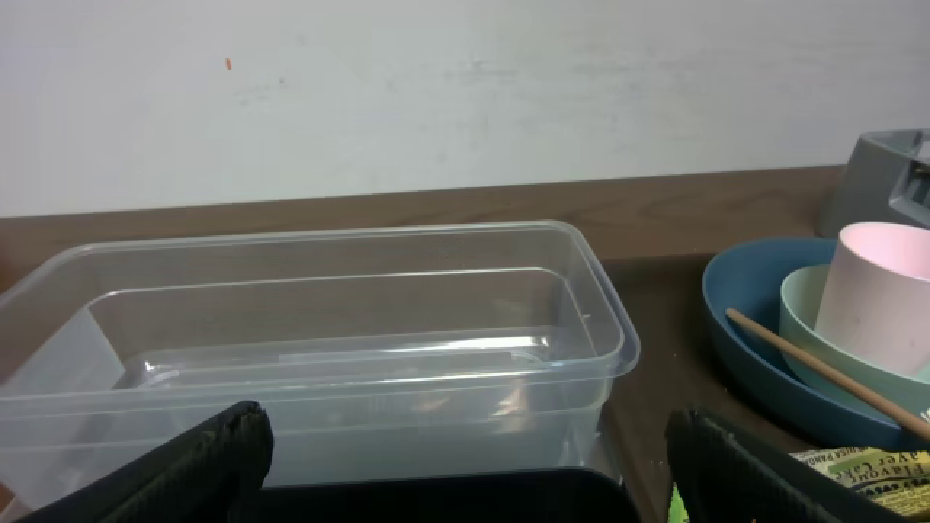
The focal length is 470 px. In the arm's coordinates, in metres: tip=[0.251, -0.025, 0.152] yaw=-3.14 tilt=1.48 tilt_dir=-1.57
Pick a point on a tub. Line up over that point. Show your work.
Tub: at (321, 342)
Spot straight below the gripper: below the image
Error right in the image ~ -0.111 m
Error up in the image ~ 0.202 m
Image right, in the arm's axes = (cos(yaw), sin(yaw)) = (cos(-3.14), sin(-3.14)) = (-1.000, -0.002)
Image up, in the arm's axes = (-sin(yaw), cos(yaw)) = (0.002, -1.000)
Move = error right * image right + error up * image up = -0.111 * (-1.000, -0.002) + 0.202 * (0.002, -1.000) = (0.111, -0.202) m
Goal = tip + move = (0.251, -0.025) + (0.111, -0.202) = (0.362, -0.227) m
Distance to move = sqrt(0.111**2 + (-0.202)**2) = 0.230 m
Lined up to begin with (within 0.02 m)? 0.230 >= 0.02, so no
